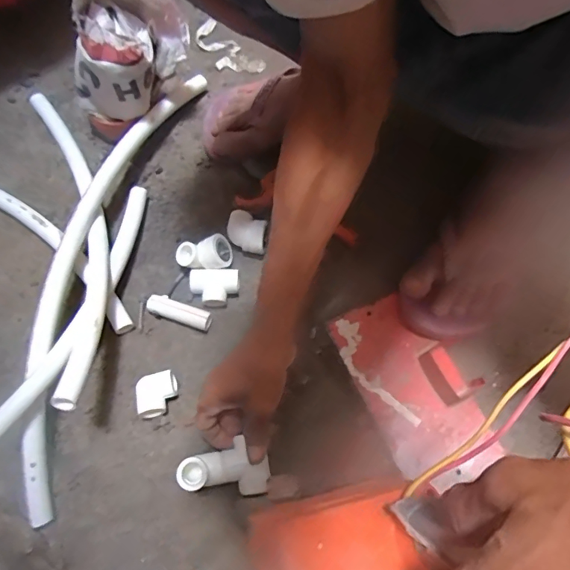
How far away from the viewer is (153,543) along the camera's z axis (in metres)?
0.425

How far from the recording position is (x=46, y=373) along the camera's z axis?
1.382 ft

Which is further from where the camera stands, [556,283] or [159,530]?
[556,283]

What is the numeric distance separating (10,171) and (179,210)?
229mm

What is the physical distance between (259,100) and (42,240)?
12.65 inches

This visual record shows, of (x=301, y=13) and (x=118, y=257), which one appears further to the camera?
(x=118, y=257)

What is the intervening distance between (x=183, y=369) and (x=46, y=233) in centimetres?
23.4

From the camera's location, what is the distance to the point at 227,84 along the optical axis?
0.616 m

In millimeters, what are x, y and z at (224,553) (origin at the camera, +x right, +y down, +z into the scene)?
(-57, 250, 423)

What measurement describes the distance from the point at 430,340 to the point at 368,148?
0.757ft

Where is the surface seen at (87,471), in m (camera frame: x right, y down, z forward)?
(-0.201, 0.189, 0.453)

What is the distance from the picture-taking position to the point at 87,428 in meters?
0.466

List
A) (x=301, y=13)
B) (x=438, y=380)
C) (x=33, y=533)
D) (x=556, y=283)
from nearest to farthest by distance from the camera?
(x=301, y=13), (x=33, y=533), (x=438, y=380), (x=556, y=283)

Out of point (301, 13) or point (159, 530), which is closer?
point (301, 13)

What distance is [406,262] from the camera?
50.8cm

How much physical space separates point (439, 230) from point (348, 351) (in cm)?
16.8

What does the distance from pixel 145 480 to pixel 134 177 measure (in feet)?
1.169

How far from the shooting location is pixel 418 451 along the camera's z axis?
0.468 meters

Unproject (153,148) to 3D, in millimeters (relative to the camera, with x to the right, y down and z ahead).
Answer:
(-172, -178, 574)

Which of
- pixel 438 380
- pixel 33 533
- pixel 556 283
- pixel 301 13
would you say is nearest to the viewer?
pixel 301 13

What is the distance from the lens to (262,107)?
57.2 centimetres

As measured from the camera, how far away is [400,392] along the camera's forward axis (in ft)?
1.596

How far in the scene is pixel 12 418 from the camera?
39.3 centimetres
